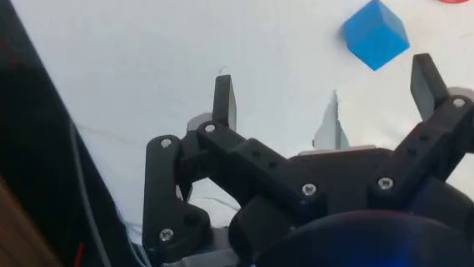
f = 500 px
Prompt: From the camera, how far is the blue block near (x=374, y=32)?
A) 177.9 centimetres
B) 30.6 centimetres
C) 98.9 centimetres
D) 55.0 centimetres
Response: D) 55.0 centimetres

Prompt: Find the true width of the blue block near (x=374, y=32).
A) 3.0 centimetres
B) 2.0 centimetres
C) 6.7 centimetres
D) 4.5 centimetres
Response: C) 6.7 centimetres

